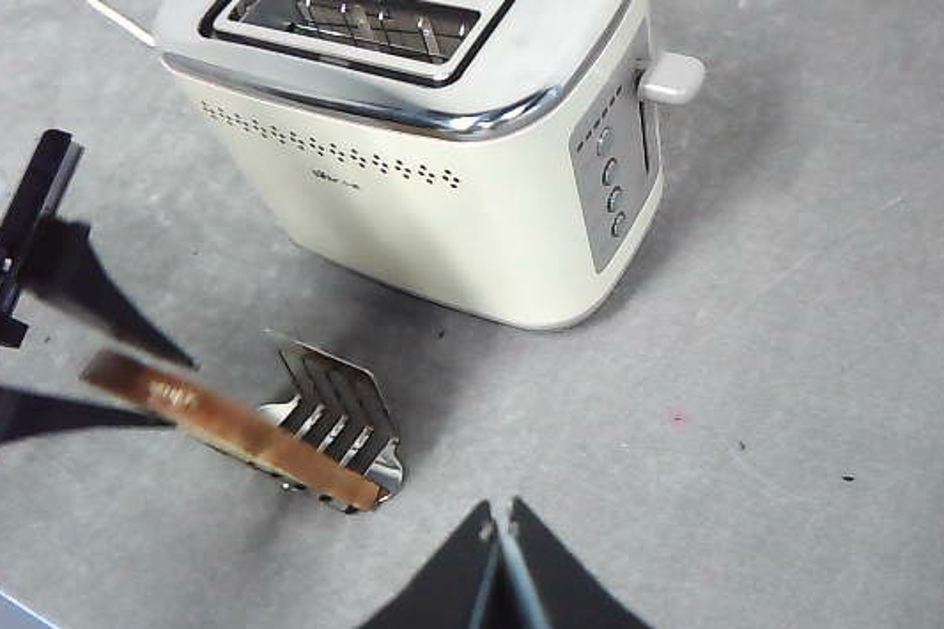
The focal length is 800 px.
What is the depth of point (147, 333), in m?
0.41
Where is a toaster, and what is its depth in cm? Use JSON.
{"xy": [438, 110], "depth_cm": 33.8}
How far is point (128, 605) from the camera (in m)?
0.46
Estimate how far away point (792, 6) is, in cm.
57.6
